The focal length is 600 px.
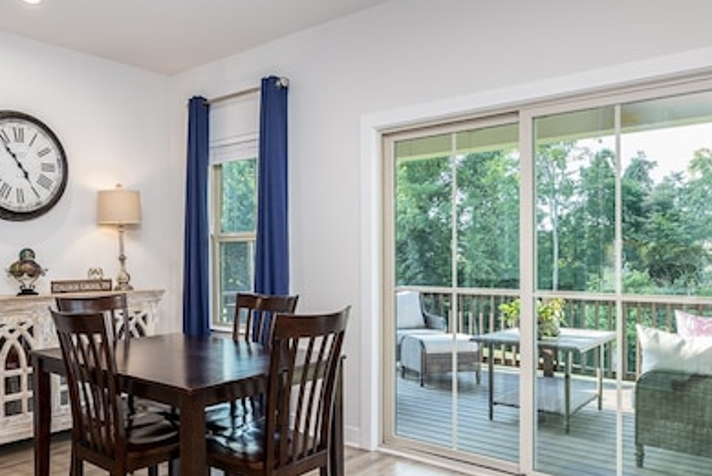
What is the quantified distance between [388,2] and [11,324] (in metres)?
3.07

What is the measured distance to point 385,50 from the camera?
149 inches

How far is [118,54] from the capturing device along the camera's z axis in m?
4.41

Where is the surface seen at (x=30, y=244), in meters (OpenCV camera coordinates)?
(-2.32, 0.04, 3.94)

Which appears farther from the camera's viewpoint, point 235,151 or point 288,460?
point 235,151

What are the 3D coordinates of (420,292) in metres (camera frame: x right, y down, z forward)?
(0.37, 0.34, 3.77)

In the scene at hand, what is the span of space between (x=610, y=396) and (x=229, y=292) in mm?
2797

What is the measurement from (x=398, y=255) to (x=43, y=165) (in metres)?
2.59

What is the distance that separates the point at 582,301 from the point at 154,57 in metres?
3.49

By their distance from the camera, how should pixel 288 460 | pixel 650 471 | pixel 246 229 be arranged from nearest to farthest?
pixel 288 460 < pixel 650 471 < pixel 246 229

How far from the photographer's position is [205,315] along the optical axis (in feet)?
14.9

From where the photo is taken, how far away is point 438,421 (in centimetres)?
369

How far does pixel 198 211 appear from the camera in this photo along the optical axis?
181 inches

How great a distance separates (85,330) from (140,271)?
2.68 metres

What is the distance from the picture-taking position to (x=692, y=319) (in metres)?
2.96

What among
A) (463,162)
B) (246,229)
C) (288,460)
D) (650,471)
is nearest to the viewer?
(288,460)

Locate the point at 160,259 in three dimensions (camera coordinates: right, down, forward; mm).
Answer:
(-1680, 181, 4894)

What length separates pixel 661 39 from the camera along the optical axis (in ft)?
9.65

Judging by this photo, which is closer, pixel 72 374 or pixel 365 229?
pixel 72 374

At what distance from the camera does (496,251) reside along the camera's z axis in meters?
3.47

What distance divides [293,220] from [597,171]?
75.0 inches

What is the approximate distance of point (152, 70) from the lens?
485cm

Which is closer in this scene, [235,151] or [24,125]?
[24,125]
